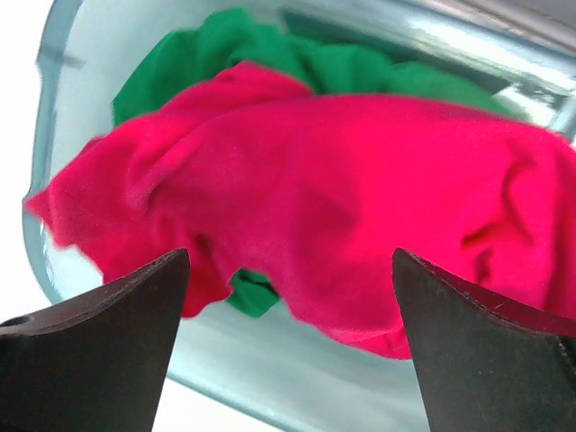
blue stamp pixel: blue stamp not visible
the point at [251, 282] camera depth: 27.3 cm
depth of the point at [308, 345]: 31.0 cm
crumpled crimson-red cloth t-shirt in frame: yes
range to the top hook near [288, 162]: not visible
